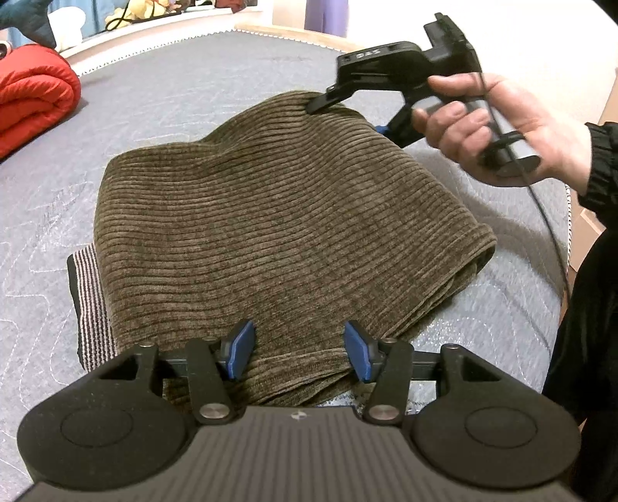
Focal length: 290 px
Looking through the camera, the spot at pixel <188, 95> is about 48.9 cm away.
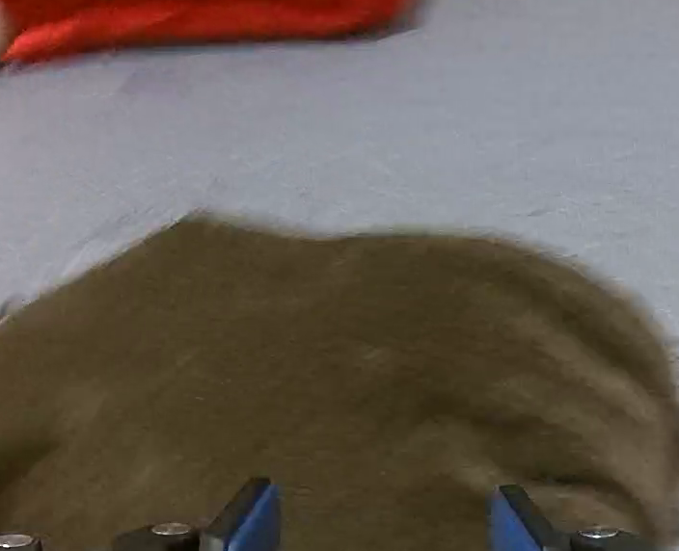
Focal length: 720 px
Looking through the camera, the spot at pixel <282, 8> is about 86.4 cm away.
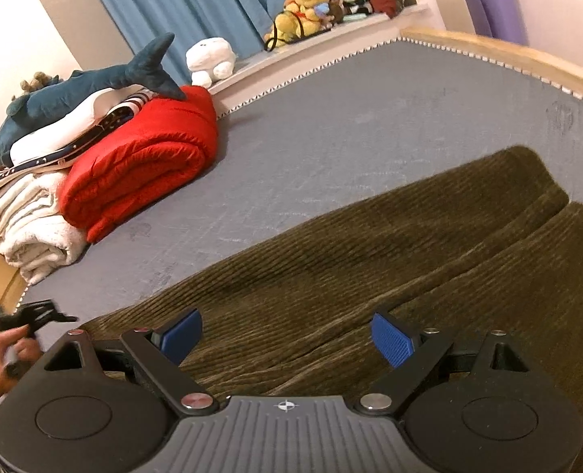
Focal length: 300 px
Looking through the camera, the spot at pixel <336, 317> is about 28.5 cm away.
